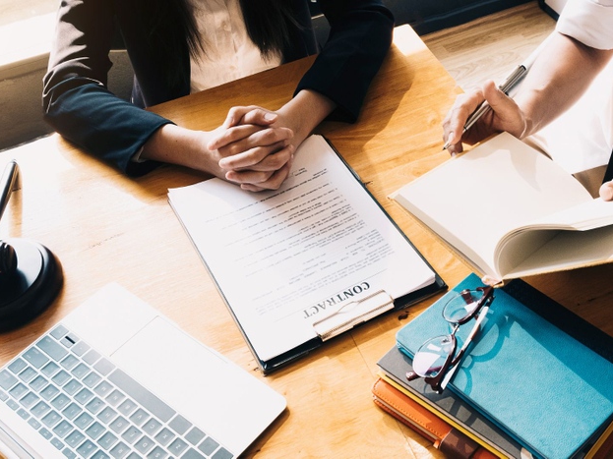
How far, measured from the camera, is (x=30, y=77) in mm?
1769

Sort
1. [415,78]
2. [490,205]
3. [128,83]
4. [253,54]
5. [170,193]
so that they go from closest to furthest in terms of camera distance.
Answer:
1. [490,205]
2. [170,193]
3. [415,78]
4. [253,54]
5. [128,83]

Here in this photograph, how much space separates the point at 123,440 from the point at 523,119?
30.6 inches

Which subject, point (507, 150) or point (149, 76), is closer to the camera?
point (507, 150)

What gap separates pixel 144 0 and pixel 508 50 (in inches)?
73.5

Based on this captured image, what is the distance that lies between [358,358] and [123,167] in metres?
0.53

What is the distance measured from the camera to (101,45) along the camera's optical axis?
111 centimetres

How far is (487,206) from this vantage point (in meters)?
0.68

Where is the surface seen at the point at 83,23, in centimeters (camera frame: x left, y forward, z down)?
(48, 105, -44)

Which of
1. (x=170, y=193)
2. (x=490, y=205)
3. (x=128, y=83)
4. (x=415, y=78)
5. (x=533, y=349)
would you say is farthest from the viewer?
(x=128, y=83)

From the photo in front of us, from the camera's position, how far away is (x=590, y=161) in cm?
110

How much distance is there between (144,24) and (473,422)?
103 cm

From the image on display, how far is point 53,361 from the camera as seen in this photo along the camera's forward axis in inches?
25.6

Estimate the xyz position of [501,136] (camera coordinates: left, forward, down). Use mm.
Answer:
(-293, 766, -141)

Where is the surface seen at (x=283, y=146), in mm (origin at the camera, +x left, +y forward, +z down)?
(40, 871, -144)

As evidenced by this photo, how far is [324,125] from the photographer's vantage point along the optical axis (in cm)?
97

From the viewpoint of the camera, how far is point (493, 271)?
627 millimetres

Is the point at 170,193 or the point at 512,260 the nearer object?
the point at 512,260

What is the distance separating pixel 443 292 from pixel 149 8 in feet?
2.86

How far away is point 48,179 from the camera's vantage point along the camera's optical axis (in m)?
0.90

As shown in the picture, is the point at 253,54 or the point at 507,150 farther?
the point at 253,54

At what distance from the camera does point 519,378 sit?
0.55 metres

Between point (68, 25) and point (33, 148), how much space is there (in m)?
0.29
